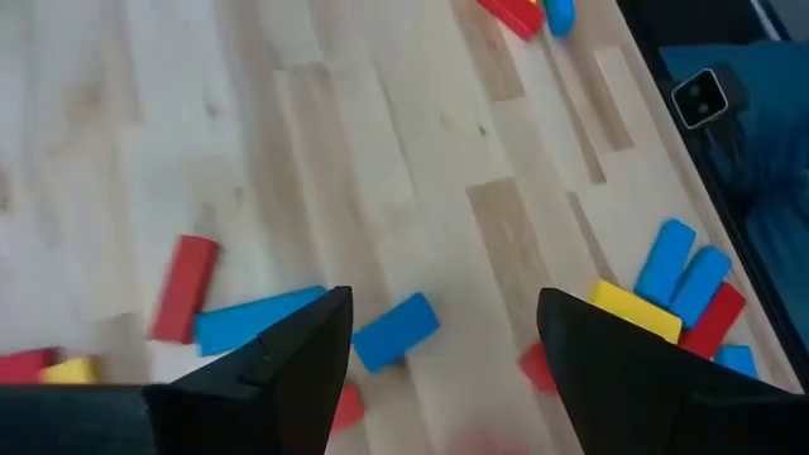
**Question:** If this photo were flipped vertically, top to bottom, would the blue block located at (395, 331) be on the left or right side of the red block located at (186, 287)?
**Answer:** right

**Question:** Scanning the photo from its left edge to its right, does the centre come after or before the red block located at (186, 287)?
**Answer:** after

